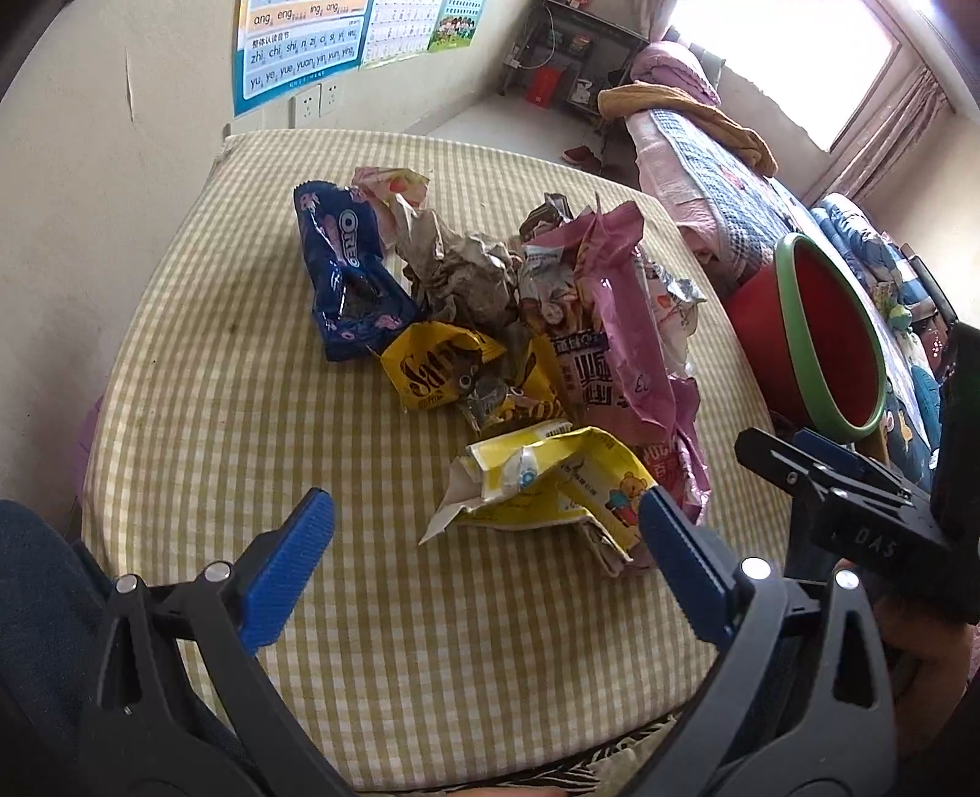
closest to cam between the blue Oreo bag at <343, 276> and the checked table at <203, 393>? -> The checked table.
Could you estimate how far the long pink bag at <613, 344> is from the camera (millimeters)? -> Around 189 mm.
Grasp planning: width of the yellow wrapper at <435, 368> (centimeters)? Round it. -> Around 5 cm.
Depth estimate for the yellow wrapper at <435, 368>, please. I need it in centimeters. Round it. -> Around 20 cm.
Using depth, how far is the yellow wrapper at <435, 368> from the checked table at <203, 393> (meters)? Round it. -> Around 0.13 m.
